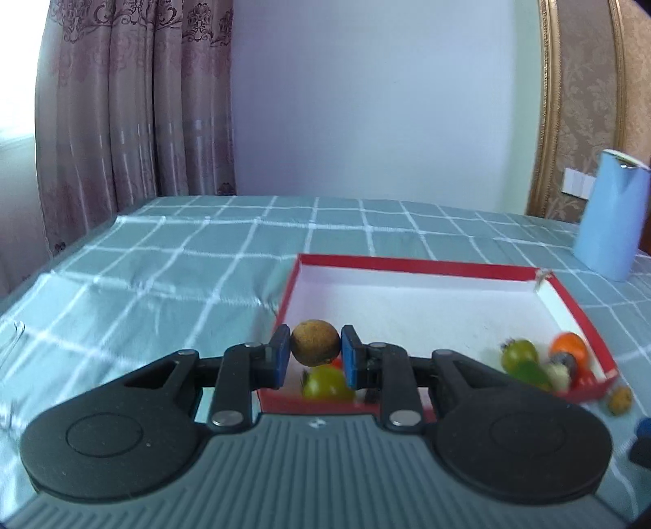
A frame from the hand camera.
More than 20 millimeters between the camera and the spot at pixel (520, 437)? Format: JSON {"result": true}
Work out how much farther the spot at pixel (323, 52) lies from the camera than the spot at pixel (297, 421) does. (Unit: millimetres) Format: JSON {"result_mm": 898}
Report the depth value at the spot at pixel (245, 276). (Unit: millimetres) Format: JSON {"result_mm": 349}
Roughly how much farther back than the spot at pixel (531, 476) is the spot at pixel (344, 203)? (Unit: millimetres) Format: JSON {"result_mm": 576}
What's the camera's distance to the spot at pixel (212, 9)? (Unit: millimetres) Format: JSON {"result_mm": 859}
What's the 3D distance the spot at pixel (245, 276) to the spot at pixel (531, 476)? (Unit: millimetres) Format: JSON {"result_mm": 339}
